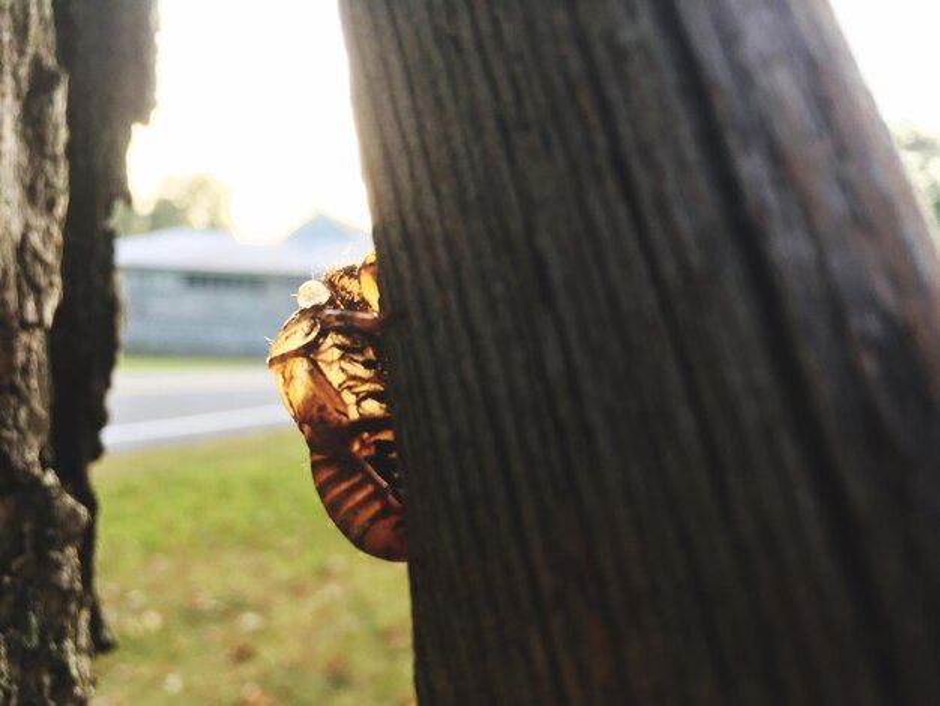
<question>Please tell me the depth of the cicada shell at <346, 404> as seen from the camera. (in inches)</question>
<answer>about 4.9 inches</answer>
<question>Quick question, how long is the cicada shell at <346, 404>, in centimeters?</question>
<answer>about 2.7 centimeters</answer>
